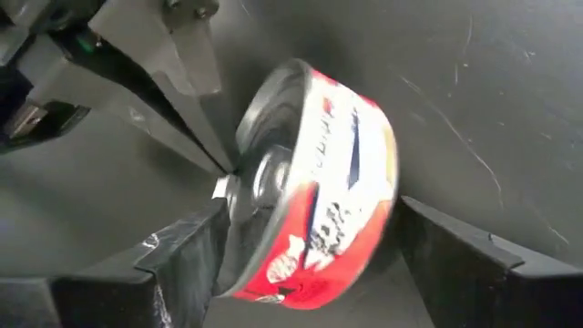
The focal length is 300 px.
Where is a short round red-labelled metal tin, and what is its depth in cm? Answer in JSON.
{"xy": [316, 142], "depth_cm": 8.8}
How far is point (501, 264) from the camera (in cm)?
6.0
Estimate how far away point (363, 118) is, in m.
0.101
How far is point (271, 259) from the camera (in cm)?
8.8
